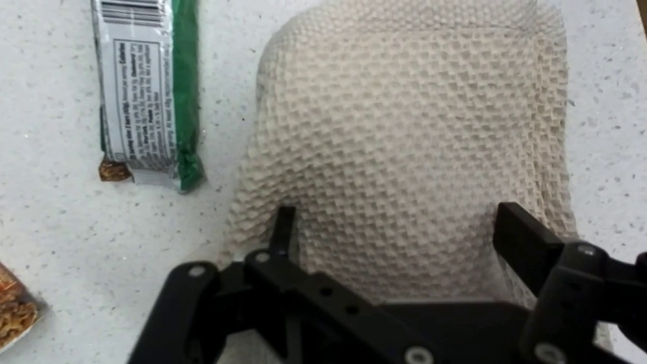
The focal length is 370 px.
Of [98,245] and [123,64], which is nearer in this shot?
[123,64]

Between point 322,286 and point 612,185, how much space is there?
189 millimetres

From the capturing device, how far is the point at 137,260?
0.221 metres

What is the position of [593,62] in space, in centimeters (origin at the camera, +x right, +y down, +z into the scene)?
(13.1, -5.9, 18.3)

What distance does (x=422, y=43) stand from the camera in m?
0.153

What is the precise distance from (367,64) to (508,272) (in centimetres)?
10.8

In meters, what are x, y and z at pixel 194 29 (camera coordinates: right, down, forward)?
(-0.063, -0.074, 0.178)

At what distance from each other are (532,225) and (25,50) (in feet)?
0.807

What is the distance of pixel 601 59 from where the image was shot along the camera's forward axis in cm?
18.2

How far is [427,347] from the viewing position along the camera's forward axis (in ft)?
0.239

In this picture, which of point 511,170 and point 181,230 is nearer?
point 511,170

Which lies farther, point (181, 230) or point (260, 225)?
point (181, 230)

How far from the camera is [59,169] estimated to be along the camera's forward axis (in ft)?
0.672

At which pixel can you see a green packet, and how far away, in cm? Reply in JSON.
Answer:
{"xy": [147, 96], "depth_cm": 17.0}

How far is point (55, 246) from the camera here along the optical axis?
0.720 feet

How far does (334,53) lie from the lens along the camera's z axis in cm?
15.2

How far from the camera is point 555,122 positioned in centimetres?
16.1

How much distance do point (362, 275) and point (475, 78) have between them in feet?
0.311
